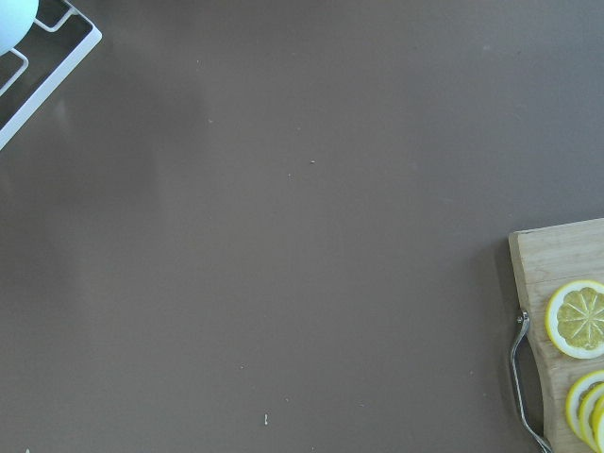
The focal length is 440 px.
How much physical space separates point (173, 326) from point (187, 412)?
2.68 inches

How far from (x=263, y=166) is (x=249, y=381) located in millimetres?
172

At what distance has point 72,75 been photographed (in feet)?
1.187

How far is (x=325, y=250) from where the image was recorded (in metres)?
0.353

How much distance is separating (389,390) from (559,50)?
314mm

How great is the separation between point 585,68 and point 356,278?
26.2 cm

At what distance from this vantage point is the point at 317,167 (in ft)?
1.174

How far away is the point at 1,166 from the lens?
356mm

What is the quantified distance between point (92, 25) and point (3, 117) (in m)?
0.105

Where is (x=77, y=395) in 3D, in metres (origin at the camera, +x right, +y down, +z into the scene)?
(-0.176, 0.131, 0.343)

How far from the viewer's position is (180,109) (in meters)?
0.360

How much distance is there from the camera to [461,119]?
14.24 inches

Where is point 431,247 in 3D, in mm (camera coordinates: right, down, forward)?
(104, 15, 354)

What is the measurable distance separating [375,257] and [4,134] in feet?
1.035

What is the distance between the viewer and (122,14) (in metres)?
0.366

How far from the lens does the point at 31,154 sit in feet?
1.170

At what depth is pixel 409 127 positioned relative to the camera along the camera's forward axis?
1.184 ft

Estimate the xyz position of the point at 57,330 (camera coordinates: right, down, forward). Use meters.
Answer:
(-0.194, 0.080, 0.346)
